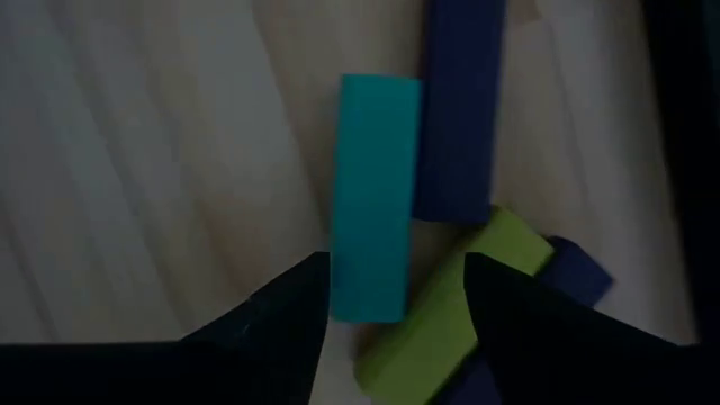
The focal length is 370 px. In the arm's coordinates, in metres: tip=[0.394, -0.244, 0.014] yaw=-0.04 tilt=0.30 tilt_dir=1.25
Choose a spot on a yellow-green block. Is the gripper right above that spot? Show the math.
Yellow-green block: pixel (443, 304)
Where the gripper would land: (394, 264)
Offset right in the picture: about 0.017 m
Offset up in the picture: about -0.014 m
Picture right, in the arm's axes = (cos(yaw), sin(yaw)) = (cos(-0.04), sin(-0.04)) = (0.999, -0.040)
Picture up, in the arm's axes = (-sin(yaw), cos(yaw)) = (0.040, 0.999)
Move = offset right * picture right + offset up * picture up = 0.017 * (0.999, -0.040) + (-0.014) * (0.040, 0.999) = (0.016, -0.015) m
Target = tip + move = (0.394, -0.244) + (0.016, -0.015) = (0.410, -0.259) m
Distance to move = sqrt(0.016^2 + (-0.015)^2) = 0.022 m
Lined up (within 0.02 m)? 0.022 >= 0.02, so no
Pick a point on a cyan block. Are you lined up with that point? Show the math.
Cyan block: pixel (375, 192)
Where the gripper would land: (394, 264)
Offset right in the picture: about -0.006 m
Offset up in the picture: about 0.022 m
Picture right, in the arm's axes = (cos(yaw), sin(yaw)) = (cos(-0.04), sin(-0.04)) = (0.999, -0.040)
Picture up, in the arm's axes = (-sin(yaw), cos(yaw)) = (0.040, 0.999)
Move = offset right * picture right + offset up * picture up = -0.006 * (0.999, -0.040) + 0.022 * (0.040, 0.999) = (-0.005, 0.022) m
Target = tip + move = (0.394, -0.244) + (-0.005, 0.022) = (0.389, -0.222) m
Distance to move = sqrt((-0.005)^2 + 0.022^2) = 0.023 m
Lined up (within 0.02 m)? 0.023 >= 0.02, so no
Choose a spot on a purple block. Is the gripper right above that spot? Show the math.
Purple block: pixel (457, 113)
Where the gripper would land: (394, 264)
Offset right in the picture: about 0.019 m
Offset up in the picture: about 0.047 m
Picture right, in the arm's axes = (cos(yaw), sin(yaw)) = (cos(-0.04), sin(-0.04)) = (0.999, -0.040)
Picture up, in the arm's axes = (-sin(yaw), cos(yaw)) = (0.040, 0.999)
Move = offset right * picture right + offset up * picture up = 0.019 * (0.999, -0.040) + 0.047 * (0.040, 0.999) = (0.021, 0.046) m
Target = tip + move = (0.394, -0.244) + (0.021, 0.046) = (0.415, -0.198) m
Distance to move = sqrt(0.021^2 + 0.046^2) = 0.051 m
Lined up (within 0.02 m)? 0.051 >= 0.02, so no
